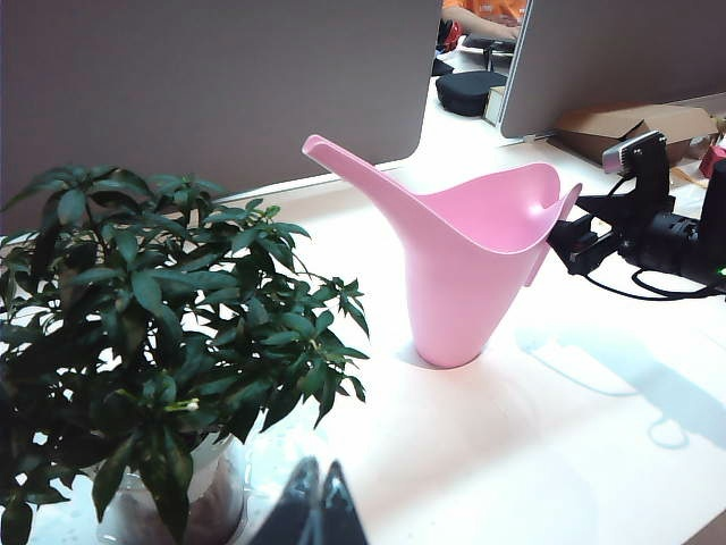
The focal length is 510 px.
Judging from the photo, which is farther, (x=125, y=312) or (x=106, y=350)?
(x=106, y=350)

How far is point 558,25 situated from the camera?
0.94 m

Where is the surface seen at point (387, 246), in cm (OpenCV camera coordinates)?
(2.2, -4.1, 78.2)

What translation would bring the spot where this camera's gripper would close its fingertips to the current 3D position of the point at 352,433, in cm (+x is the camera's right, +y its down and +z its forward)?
(-1.2, 12.4, 43.1)

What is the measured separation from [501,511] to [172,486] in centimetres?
37.9

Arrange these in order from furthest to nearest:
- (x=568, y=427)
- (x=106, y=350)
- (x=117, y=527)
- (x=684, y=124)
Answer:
1. (x=684, y=124)
2. (x=568, y=427)
3. (x=117, y=527)
4. (x=106, y=350)

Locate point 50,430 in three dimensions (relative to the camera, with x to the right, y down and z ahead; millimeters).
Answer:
(-150, 73, 240)

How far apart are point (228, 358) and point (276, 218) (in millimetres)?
591

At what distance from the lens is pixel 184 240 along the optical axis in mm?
272

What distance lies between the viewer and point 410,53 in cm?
82.7

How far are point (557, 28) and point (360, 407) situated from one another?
31.33 inches

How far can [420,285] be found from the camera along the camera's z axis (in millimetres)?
517

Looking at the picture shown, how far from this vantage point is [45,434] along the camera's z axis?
0.24 metres

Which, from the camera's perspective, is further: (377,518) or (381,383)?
(381,383)

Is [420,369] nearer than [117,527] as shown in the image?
No

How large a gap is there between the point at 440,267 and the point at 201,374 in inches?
11.83

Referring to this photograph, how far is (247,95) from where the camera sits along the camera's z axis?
2.399 ft

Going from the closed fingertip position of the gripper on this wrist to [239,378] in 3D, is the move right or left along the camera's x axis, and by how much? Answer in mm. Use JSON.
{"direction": "left", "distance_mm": 50}

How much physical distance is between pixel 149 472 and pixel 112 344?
0.186 feet

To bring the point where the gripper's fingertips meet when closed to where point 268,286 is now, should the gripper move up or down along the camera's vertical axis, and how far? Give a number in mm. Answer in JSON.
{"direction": "up", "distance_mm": 31}

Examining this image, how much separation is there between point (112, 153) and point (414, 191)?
18.85 inches

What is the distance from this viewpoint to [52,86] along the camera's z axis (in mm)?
602

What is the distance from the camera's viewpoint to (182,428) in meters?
0.19

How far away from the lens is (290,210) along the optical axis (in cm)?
83.6

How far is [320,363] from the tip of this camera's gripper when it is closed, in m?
0.14

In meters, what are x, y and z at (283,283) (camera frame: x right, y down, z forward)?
(-0.050, 0.005, 0.287)

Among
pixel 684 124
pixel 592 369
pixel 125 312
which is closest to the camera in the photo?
pixel 125 312
